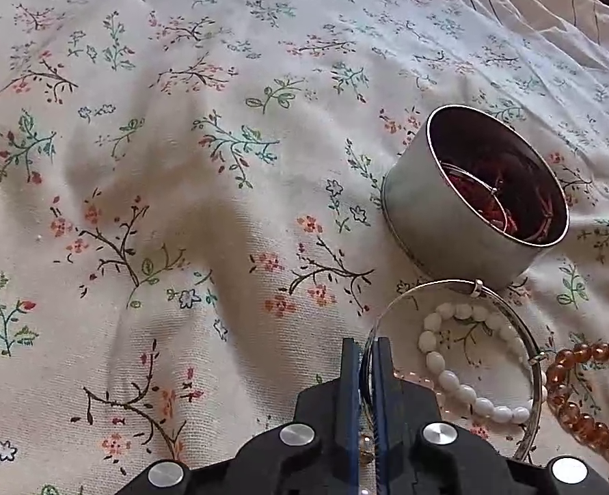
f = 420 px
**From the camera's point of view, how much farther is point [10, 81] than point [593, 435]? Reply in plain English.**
It's 3.0 centimeters farther away.

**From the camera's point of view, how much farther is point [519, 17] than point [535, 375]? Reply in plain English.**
It's 35.5 centimeters farther away.

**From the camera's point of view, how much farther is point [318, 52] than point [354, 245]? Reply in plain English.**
It's 9.2 centimeters farther away.

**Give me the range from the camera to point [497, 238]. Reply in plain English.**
I'd estimate 17.6 centimeters.

